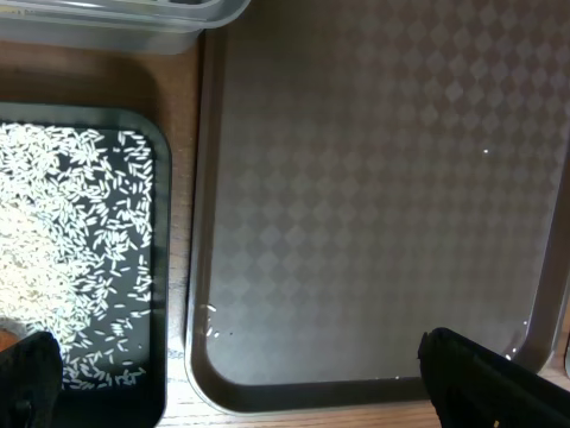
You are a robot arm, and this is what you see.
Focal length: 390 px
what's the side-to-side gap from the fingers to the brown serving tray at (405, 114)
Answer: 11.5 cm to the right to line up with the brown serving tray at (405, 114).
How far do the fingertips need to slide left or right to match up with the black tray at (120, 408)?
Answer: 7.5 cm to the left, roughly.
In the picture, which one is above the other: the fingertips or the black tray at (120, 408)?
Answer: In the picture, the fingertips are above the black tray at (120, 408).
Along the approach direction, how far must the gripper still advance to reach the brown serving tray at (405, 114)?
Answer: Approx. 19.6 cm.
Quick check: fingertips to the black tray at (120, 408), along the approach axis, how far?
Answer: Approx. 9.5 cm.
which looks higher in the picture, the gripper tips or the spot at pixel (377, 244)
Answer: In the picture, the spot at pixel (377, 244) appears higher than the gripper tips.
